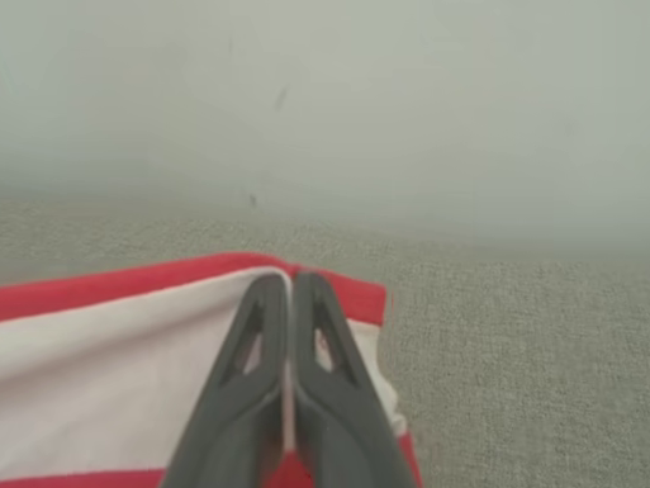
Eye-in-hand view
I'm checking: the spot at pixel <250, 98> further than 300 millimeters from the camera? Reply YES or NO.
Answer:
YES
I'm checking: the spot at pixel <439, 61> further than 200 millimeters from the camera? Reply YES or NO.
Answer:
YES
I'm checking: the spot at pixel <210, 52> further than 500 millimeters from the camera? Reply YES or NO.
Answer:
NO
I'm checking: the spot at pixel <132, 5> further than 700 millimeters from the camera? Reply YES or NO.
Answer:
NO
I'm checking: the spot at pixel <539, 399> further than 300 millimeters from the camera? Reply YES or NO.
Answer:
NO
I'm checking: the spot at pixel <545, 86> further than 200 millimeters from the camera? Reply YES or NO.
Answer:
YES
